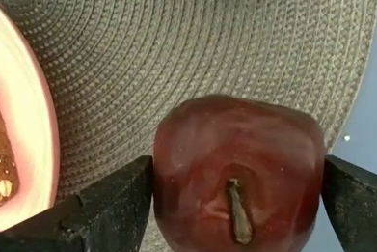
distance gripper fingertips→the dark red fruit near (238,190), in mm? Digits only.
21
